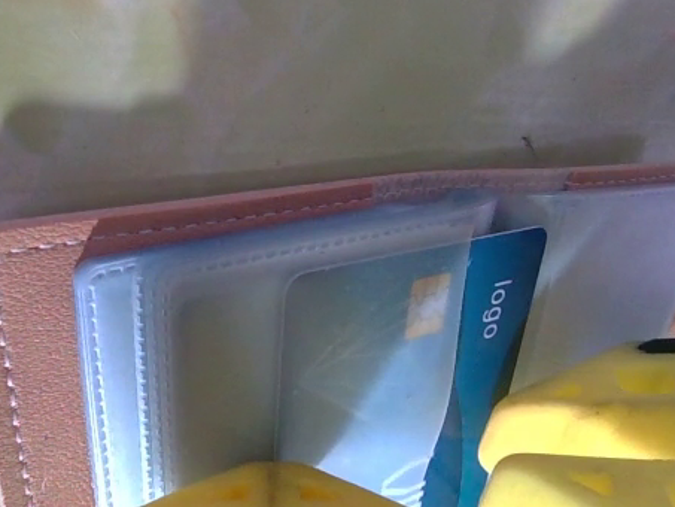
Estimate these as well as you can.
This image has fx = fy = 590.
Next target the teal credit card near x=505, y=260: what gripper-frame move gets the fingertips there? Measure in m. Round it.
0.04 m right, 0.03 m up and 0.02 m forward in the gripper frame.
